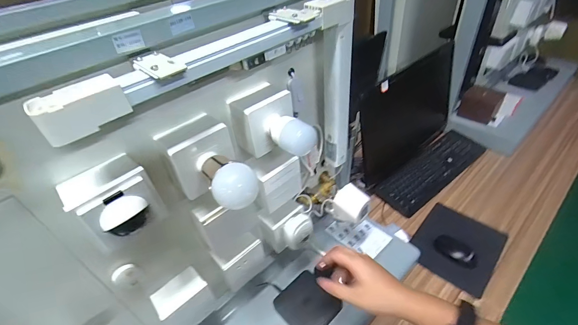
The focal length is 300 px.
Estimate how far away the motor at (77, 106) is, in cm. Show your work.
Opposite edges: (36, 126), (124, 93)
True span ≈ 9.3 cm
Span in pixels = √((124 - 36)² + (126 - 93)²) = 94 px
Depth = focal length · true span / span in pixels = 300 · 9.3 / 94 = 29.7 cm
